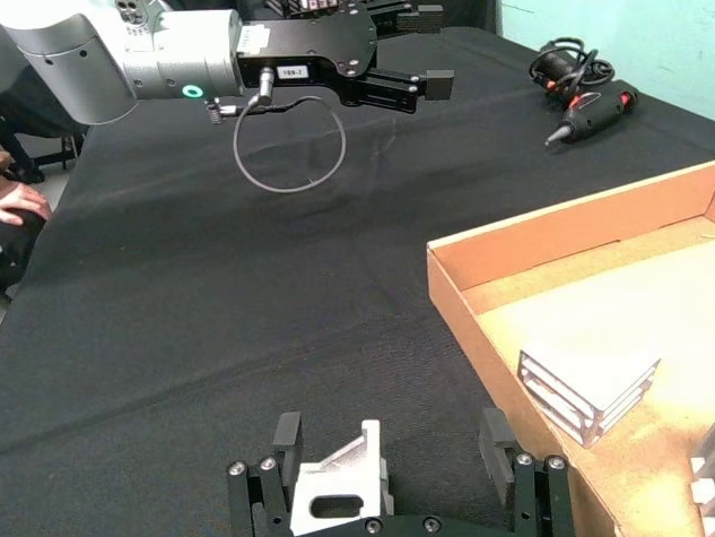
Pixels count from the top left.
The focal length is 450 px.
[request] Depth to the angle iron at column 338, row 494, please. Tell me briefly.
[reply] The angle iron at column 338, row 494 has a depth from the camera of 0.183 meters.
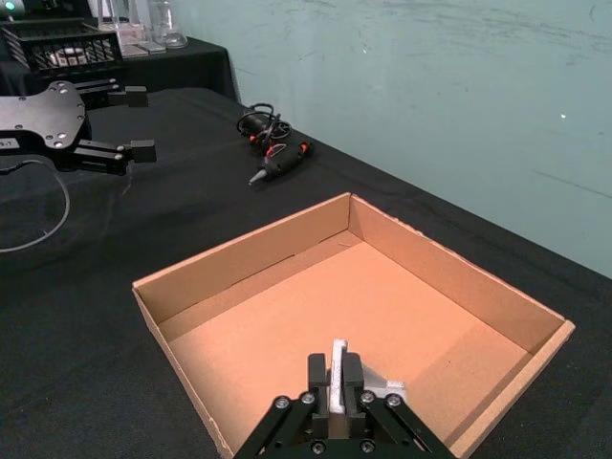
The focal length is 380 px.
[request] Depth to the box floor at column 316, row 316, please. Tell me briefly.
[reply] The box floor at column 316, row 316 has a depth from the camera of 0.281 meters.
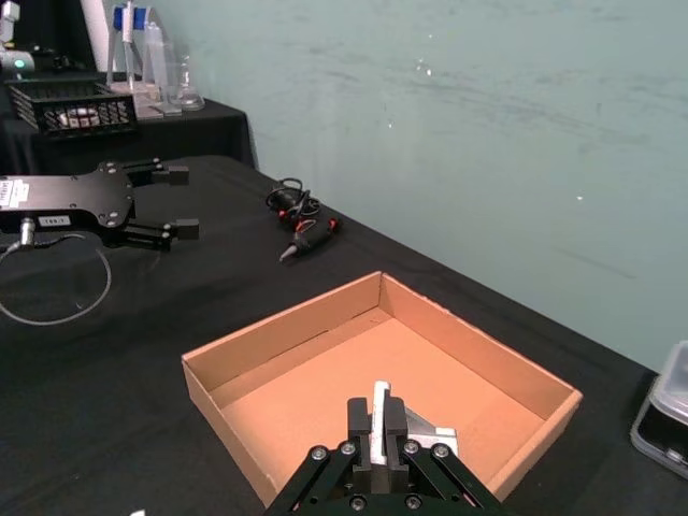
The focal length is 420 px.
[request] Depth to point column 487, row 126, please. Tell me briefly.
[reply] Point column 487, row 126 has a depth from the camera of 0.714 meters.
